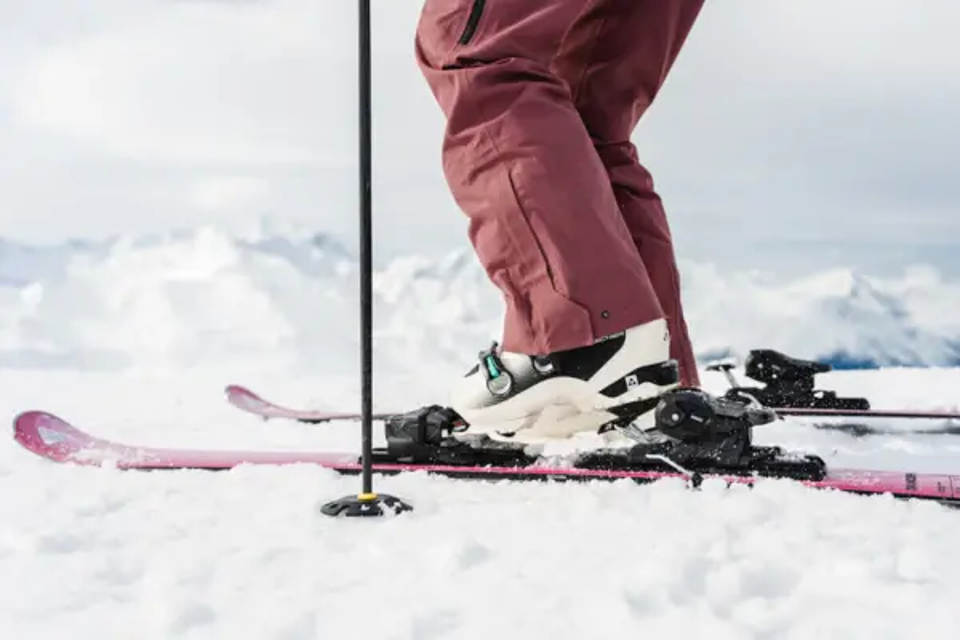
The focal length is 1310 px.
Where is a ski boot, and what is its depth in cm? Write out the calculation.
Location: (567, 386)
Opposite edges: (452, 407), (676, 364)
Apparent size = √((676 - 452)² + (407 - 364)²) = 228 px
Real size ≈ 25.7 cm
Distance from the camera = focal length × real size / apparent size = 1310 × 25.7 / 228 = 147.7 cm
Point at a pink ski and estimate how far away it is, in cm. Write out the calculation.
Location: (284, 412)
Opposite edges: (228, 399), (389, 415)
Apparent size = √((389 - 228)² + (415 - 399)²) = 162 px
Real size ≈ 27.1 cm
Distance from the camera = focal length × real size / apparent size = 1310 × 27.1 / 162 = 219.1 cm
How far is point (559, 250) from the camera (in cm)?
141.7
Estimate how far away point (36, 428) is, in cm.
158.3
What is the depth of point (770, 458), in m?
1.41
